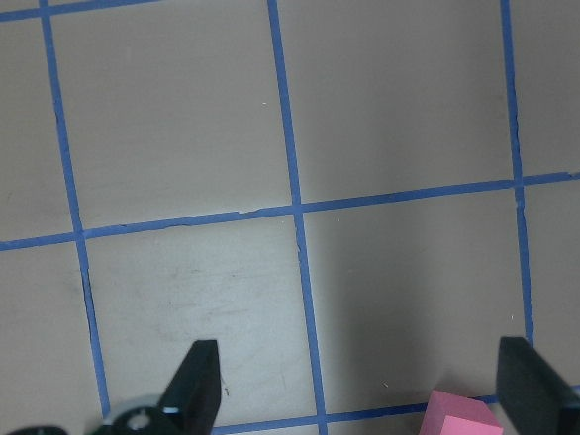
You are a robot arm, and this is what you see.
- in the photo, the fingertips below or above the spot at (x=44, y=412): above
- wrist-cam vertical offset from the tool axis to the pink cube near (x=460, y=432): 0.211 m down
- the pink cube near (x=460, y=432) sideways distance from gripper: 0.116 m right
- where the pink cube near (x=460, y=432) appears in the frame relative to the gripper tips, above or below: below
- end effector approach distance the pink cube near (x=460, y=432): 0.259 m
